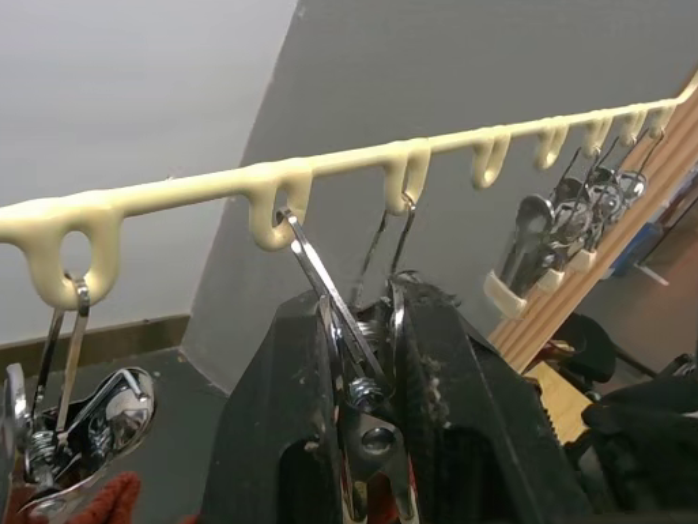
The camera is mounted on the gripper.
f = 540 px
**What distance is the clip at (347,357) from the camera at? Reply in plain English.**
Looks like 93 millimeters.

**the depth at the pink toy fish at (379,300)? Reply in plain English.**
This photo doesn't show any pink toy fish.

